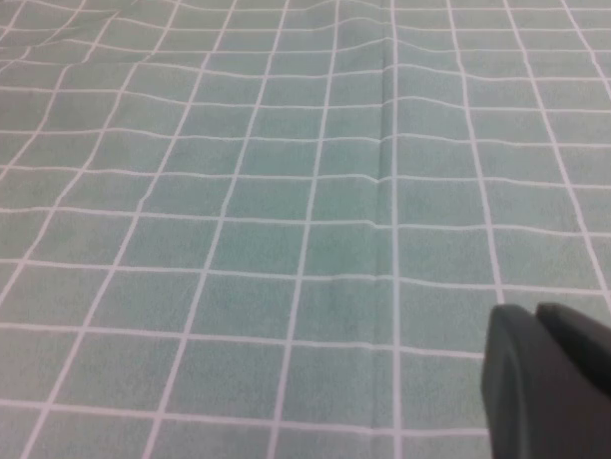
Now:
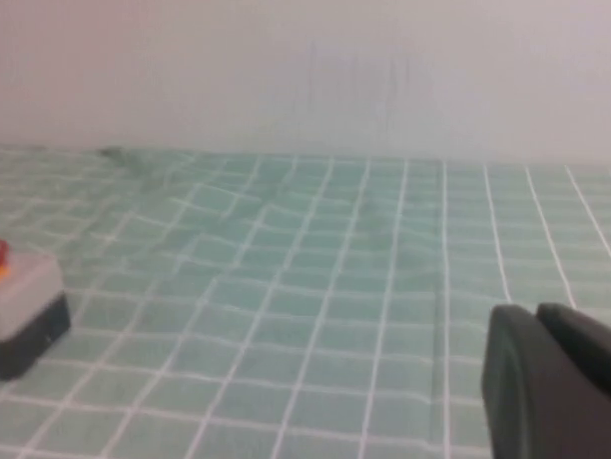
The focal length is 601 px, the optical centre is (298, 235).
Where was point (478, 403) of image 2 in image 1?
[428, 173]
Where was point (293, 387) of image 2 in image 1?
[231, 172]
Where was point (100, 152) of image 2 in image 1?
out of view
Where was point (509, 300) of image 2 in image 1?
[462, 69]
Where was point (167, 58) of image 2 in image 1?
out of view
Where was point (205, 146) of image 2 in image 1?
out of view
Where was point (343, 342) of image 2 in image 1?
[284, 124]
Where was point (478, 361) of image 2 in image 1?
[428, 133]
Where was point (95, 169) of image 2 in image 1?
out of view
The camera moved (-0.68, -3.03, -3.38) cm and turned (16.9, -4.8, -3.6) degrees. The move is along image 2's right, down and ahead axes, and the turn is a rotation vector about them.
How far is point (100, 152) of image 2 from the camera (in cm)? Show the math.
Same point in image 1: out of view, so can't triangulate
Depth by eye ≈ 79.5 cm
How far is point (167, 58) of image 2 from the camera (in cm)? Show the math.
Same point in image 1: out of view, so can't triangulate
Depth by eye ≈ 76.5 cm
